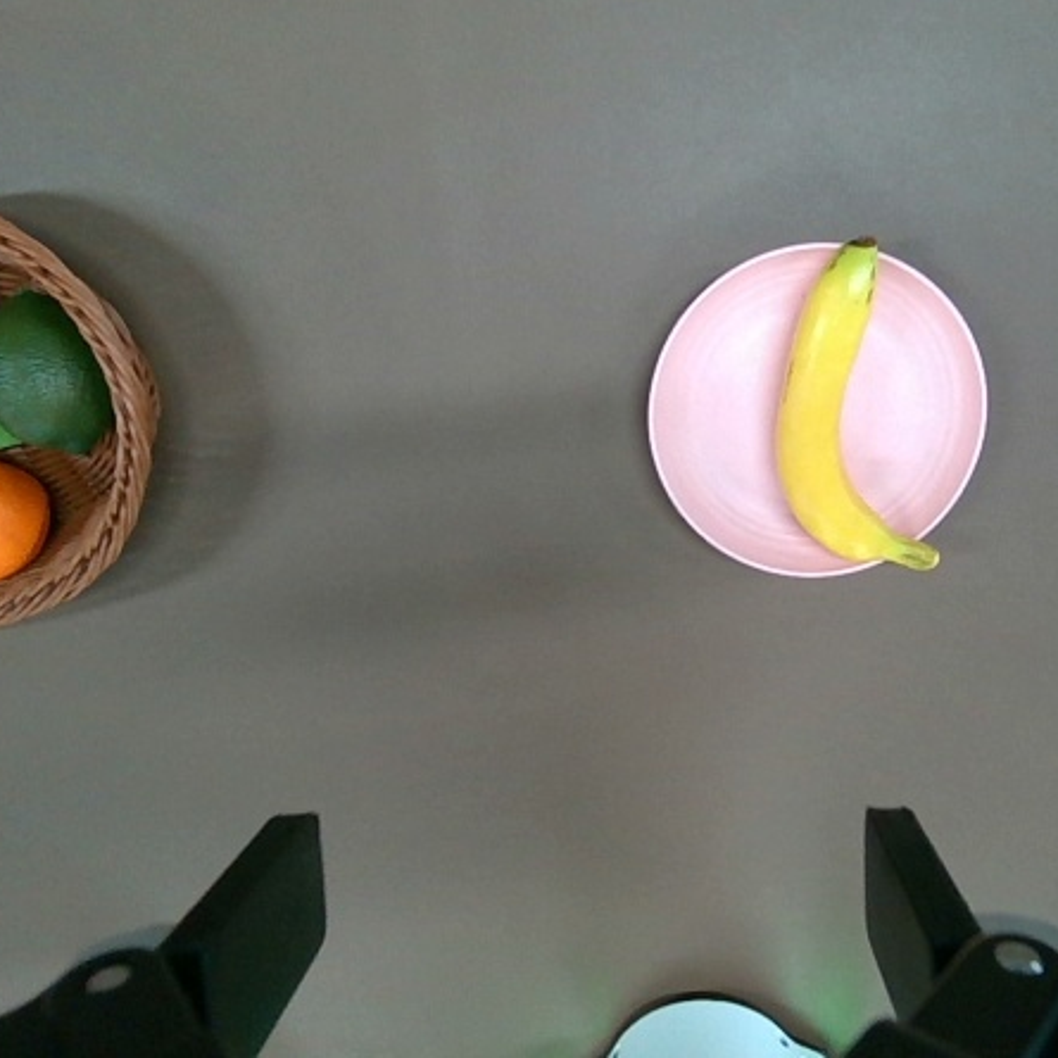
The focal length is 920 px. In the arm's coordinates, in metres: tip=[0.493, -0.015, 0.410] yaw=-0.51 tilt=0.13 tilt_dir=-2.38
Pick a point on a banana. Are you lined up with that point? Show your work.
Banana: at (826, 500)
Spot straight below the gripper: (654, 434)
Gap right in the picture ≈ 0.100 m
Gap up in the picture ≈ -0.038 m
Picture right, in the arm's axes = (cos(yaw), sin(yaw)) = (cos(-0.51), sin(-0.51)) = (0.873, -0.488)
Picture up, in the arm's axes = (-sin(yaw), cos(yaw)) = (0.488, 0.873)
Move = gap right * picture right + gap up * picture up = 0.100 * (0.873, -0.488) + (-0.038) * (0.488, 0.873) = (0.069, -0.082) m
Target = tip + move = (0.493, -0.015) + (0.069, -0.082) = (0.562, -0.097) m
Distance to move = sqrt(0.069^2 + (-0.082)^2) = 0.107 m
Lined up (within 0.02 m)? 0.107 >= 0.02, so no
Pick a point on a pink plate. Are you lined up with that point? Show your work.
Pink plate: at (916, 402)
Spot straight below the gripper: (654, 434)
Gap right in the picture ≈ 0.158 m
Gap up in the picture ≈ 0.015 m
Picture right, in the arm's axes = (cos(yaw), sin(yaw)) = (cos(-0.51), sin(-0.51)) = (0.873, -0.488)
Picture up, in the arm's axes = (-sin(yaw), cos(yaw)) = (0.488, 0.873)
Move = gap right * picture right + gap up * picture up = 0.158 * (0.873, -0.488) + 0.015 * (0.488, 0.873) = (0.145, -0.064) m
Target = tip + move = (0.493, -0.015) + (0.145, -0.064) = (0.638, -0.079) m
Distance to move = sqrt(0.145^2 + (-0.064)^2) = 0.158 m
Lined up (within 0.02 m)? 0.158 >= 0.02, so no
